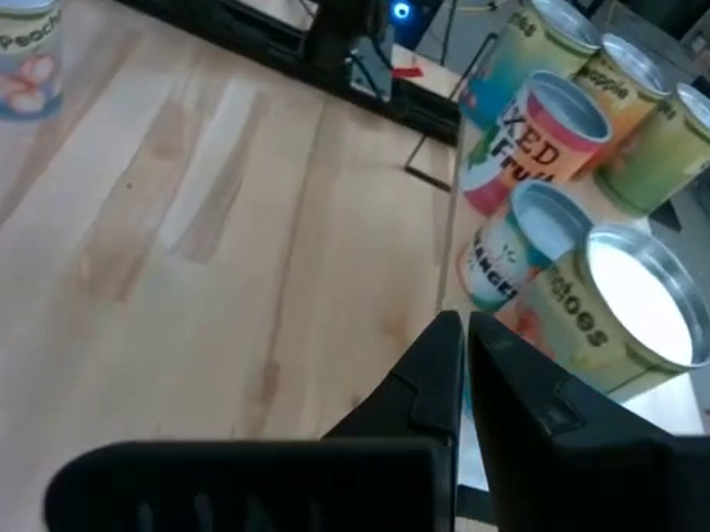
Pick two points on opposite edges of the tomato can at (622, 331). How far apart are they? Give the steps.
Physical span ≈ 6.0 cm
Edges: (561, 257), (663, 381)
Span in pixels = √((663 - 561)² + (381 - 257)²) = 161 px
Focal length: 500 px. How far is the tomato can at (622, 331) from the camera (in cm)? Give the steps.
Depth = focal length · physical span / span in pixels = 500 · 6.0 / 161 = 18.6 cm
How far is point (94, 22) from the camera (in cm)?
47.4
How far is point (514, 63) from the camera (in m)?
0.362
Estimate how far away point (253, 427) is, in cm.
33.0
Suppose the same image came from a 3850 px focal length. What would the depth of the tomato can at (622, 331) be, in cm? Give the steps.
Depth = focal length · physical span / span in pixels = 3850 · 6.0 / 161 = 143.5 cm
